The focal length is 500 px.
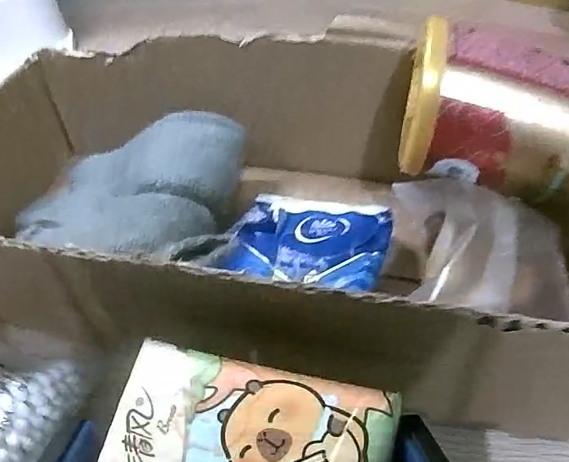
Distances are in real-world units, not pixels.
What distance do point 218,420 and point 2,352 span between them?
0.093 m

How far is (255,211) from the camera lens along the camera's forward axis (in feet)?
0.649

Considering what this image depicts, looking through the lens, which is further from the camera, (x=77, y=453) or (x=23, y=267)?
(x=23, y=267)

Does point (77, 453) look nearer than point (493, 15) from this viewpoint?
Yes

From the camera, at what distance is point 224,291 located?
117 mm

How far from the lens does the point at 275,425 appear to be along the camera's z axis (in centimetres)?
10.0

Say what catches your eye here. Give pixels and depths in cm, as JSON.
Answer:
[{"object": "grey sock", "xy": [142, 187], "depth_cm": 18.5}, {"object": "box", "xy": [329, 326], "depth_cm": 11.7}, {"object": "cartoon bear", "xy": [249, 455], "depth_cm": 9.6}, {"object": "blue packet", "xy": [313, 243], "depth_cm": 18.0}, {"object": "red tin", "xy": [500, 120], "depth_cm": 14.0}]

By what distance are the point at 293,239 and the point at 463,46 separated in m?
0.090

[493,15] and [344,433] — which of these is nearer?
[344,433]

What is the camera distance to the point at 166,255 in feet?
0.513

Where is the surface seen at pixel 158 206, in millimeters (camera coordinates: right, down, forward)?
(-44, -9, 172)

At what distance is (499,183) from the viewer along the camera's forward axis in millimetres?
152

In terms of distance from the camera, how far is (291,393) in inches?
4.09

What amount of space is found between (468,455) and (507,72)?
0.120m

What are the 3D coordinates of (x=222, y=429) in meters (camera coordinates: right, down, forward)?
(-0.013, 0.042, 0.100)

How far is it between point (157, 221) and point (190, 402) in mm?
79

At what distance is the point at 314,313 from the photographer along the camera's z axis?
114mm

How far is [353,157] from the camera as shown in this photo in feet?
0.731
